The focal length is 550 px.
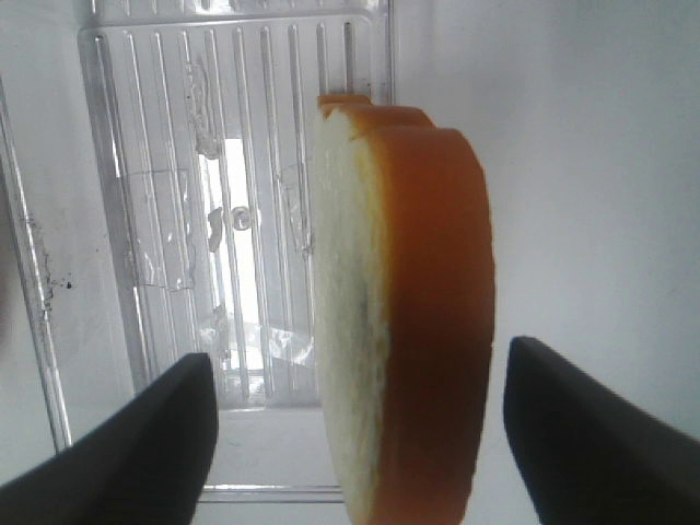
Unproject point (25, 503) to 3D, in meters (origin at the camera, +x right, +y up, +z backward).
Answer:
(-0.039, -0.031, -0.066)

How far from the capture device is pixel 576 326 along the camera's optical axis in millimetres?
242

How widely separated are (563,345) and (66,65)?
243mm

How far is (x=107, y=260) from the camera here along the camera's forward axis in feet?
0.809

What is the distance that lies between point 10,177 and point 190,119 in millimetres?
85

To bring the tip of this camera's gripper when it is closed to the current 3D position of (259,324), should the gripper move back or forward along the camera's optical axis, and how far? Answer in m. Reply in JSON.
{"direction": "forward", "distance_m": 0.130}

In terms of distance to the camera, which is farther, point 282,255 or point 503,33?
point 282,255

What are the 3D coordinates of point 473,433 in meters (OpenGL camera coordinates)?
(0.024, -0.037, -0.106)

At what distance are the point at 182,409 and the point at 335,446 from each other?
71mm

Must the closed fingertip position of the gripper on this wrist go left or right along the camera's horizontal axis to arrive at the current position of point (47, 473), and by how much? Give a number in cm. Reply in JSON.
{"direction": "left", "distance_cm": 4.1}

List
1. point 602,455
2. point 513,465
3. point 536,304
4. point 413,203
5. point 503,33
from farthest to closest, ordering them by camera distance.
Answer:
point 513,465 > point 536,304 > point 503,33 > point 413,203 > point 602,455

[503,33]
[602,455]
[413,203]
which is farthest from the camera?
[503,33]

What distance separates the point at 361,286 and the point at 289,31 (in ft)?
0.450

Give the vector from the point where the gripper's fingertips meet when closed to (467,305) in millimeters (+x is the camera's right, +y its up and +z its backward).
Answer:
(22, 19, 19)

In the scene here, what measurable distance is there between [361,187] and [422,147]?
1.7 cm

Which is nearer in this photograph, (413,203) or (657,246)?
(413,203)

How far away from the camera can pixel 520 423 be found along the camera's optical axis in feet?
0.363

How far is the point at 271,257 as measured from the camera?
0.793 feet

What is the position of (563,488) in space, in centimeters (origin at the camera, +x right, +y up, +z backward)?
(3.6, -4.2, -9.3)

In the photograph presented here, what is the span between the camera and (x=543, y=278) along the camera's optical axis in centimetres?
23.7

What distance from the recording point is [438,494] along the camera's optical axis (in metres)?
0.109

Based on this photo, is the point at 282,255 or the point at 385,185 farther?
the point at 282,255

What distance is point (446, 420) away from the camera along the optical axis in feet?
0.342

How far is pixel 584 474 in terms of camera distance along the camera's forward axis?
3.35 inches

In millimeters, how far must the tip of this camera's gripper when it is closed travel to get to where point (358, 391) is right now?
6

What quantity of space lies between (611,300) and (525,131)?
0.273 ft

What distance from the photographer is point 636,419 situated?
0.277ft
